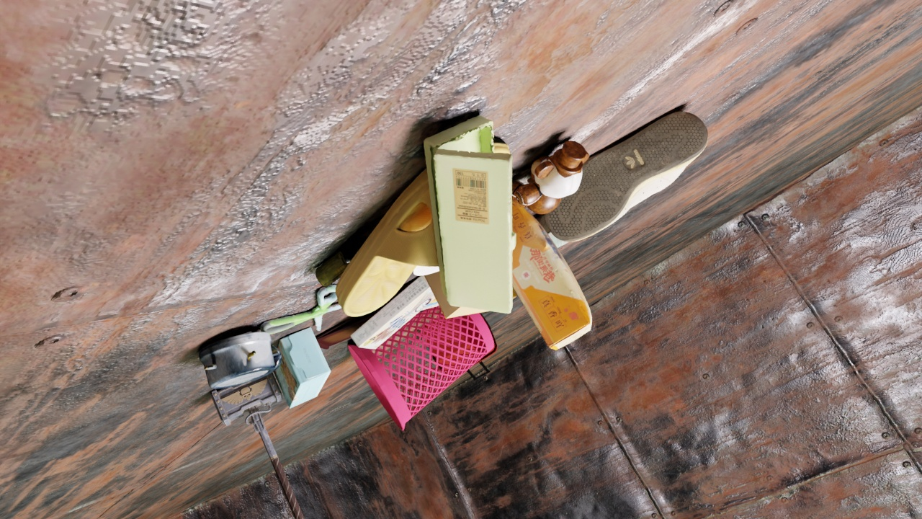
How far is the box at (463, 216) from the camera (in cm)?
62.1
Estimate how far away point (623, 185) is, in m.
0.868
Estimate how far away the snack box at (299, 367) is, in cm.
101.9
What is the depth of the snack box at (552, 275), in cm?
92.7
